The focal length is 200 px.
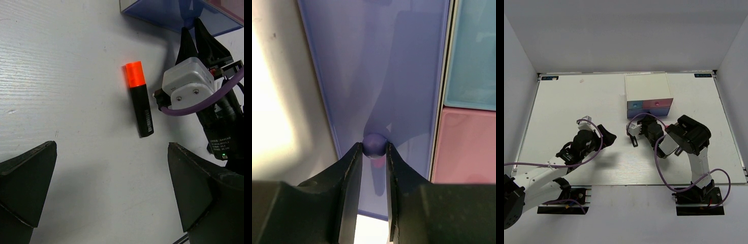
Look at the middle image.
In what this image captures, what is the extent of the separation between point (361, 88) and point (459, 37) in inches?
2.48

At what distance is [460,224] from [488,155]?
0.421 feet

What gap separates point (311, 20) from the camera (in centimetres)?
11.1

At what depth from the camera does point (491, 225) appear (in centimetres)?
2.9

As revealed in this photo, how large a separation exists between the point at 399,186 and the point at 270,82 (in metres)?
0.077

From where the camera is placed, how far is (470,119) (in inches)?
4.97

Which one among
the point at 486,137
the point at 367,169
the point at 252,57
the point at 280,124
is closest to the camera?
the point at 252,57

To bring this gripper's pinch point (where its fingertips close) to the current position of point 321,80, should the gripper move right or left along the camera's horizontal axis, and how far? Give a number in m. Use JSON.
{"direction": "left", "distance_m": 0.035}

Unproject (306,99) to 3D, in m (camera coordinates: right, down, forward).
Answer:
(-0.042, -0.014, 0.126)

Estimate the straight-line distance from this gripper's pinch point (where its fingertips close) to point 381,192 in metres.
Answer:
0.055

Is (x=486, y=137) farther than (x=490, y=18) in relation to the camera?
Yes

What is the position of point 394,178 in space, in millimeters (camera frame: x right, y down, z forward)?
(9, 23, 83)

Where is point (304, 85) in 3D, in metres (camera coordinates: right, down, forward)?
(-0.042, -0.022, 0.123)

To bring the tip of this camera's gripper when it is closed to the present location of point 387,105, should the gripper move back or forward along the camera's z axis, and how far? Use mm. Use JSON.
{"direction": "back", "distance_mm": 19}

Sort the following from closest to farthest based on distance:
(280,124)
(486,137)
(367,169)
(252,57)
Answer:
(252,57) → (280,124) → (486,137) → (367,169)

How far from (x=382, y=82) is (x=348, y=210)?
74mm

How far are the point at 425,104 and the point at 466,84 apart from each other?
2.7 cm

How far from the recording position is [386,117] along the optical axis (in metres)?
0.136

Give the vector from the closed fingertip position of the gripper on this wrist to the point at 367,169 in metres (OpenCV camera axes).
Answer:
(-0.005, 0.021, 0.019)

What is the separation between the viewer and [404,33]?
0.342ft

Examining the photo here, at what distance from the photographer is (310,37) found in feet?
0.382

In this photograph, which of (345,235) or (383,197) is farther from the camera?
(383,197)

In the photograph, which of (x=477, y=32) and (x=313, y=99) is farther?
(x=313, y=99)

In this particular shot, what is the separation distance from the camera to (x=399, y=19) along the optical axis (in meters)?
0.101

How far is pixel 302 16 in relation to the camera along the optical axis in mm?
111

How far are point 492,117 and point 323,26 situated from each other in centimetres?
11.5

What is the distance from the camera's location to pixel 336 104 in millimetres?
140
